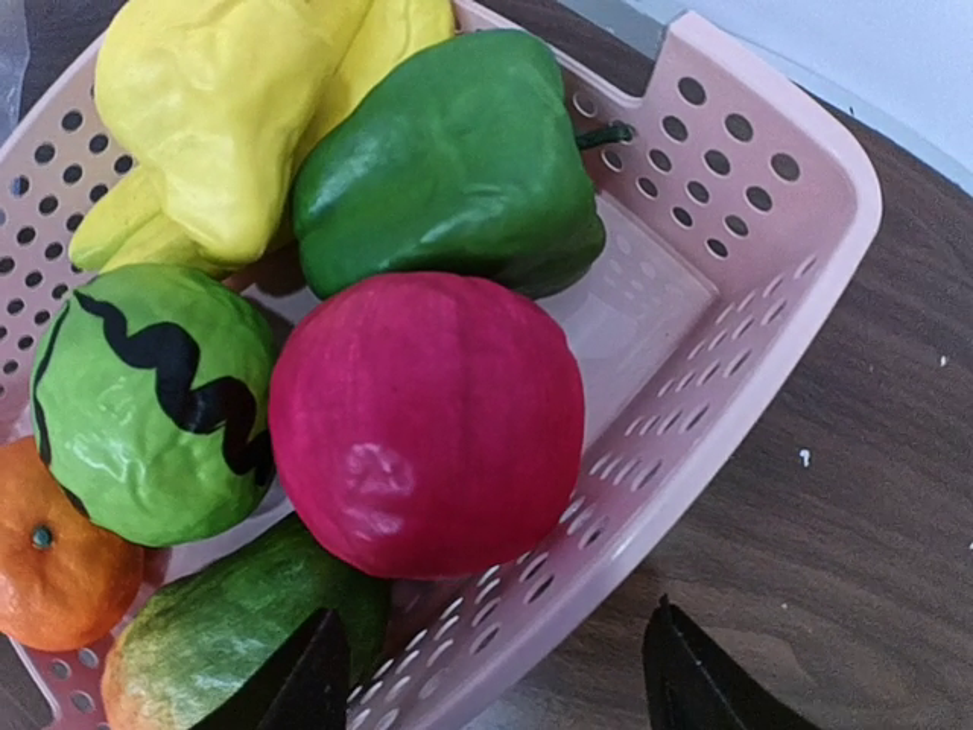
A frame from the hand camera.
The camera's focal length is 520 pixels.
Operator: nearest to the jaws — the food seen at 427,399 or the green pepper?
Robot: the food
